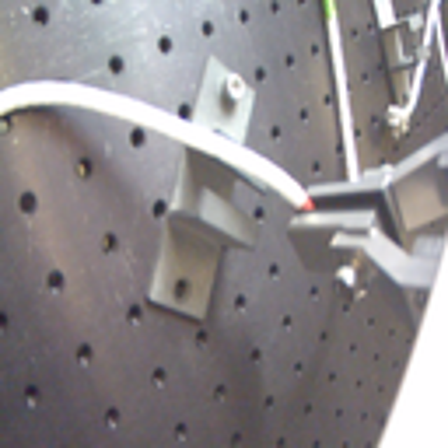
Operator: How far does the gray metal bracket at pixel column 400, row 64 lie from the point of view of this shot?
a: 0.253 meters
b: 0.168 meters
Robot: a
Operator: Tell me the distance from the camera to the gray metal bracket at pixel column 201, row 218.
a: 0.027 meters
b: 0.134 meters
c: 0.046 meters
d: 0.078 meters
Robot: b
